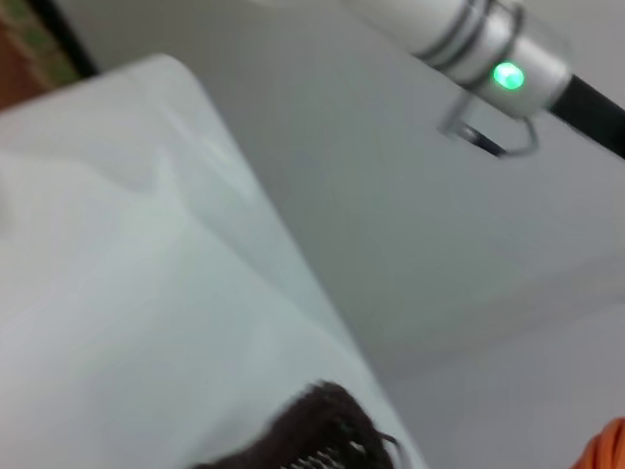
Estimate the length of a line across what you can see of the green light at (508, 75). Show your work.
Actual span ≈ 1.9 cm
Edges: (496, 67), (522, 85)
Span in pixels = √((522 - 496)² + (85 - 67)²) = 32 px
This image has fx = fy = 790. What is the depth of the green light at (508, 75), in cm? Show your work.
Depth = focal length × actual span / span in pixels = 790 × 1.9 / 32 = 46.9 cm
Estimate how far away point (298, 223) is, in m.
1.561
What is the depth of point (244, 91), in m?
1.498
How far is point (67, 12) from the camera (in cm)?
160.8
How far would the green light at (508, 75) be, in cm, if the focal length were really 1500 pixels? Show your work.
Depth = focal length × actual span / span in pixels = 1500 × 1.9 / 32 = 89.1 cm
